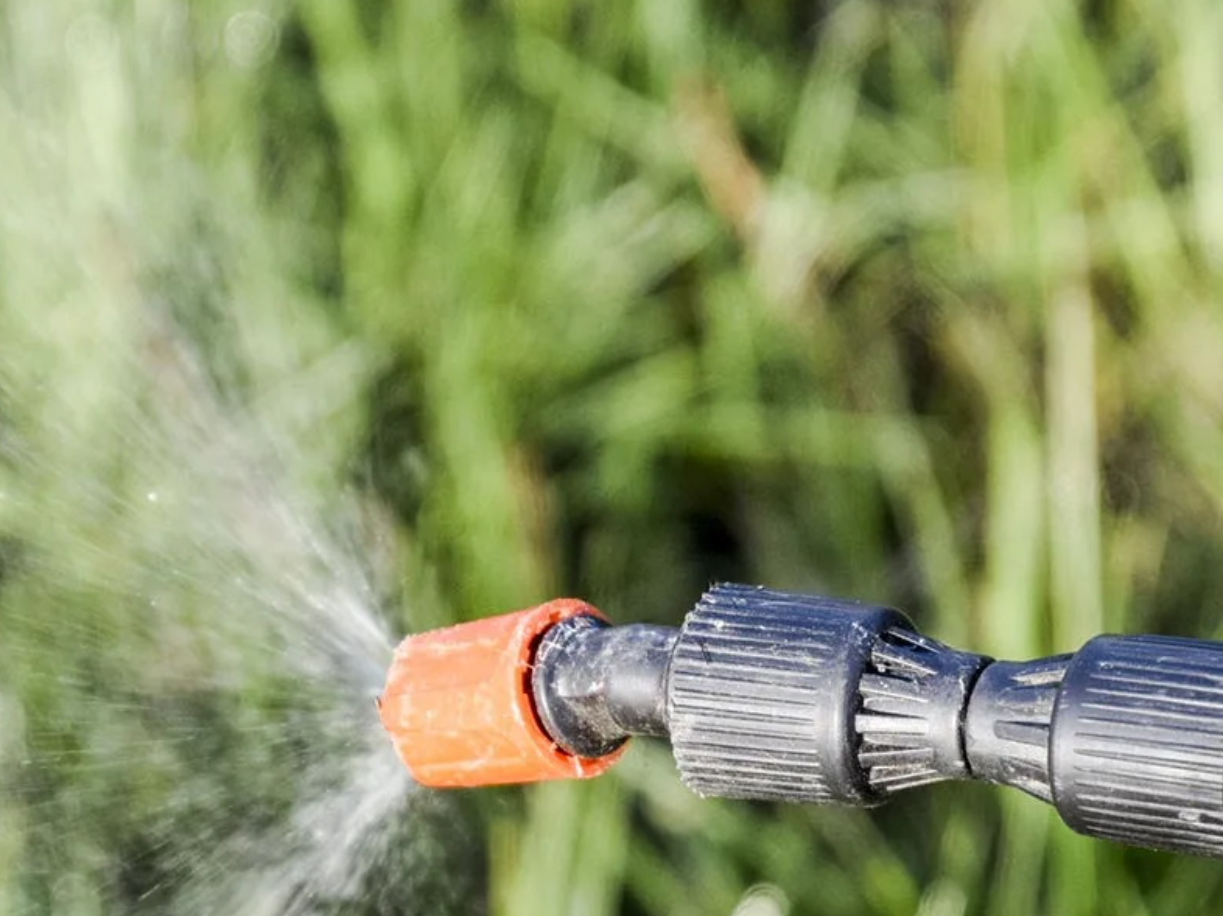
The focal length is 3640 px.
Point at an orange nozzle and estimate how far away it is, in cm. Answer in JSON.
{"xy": [478, 702], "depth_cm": 36.2}
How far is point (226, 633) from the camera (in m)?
0.474
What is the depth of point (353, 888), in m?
0.463
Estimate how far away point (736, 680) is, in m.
0.342
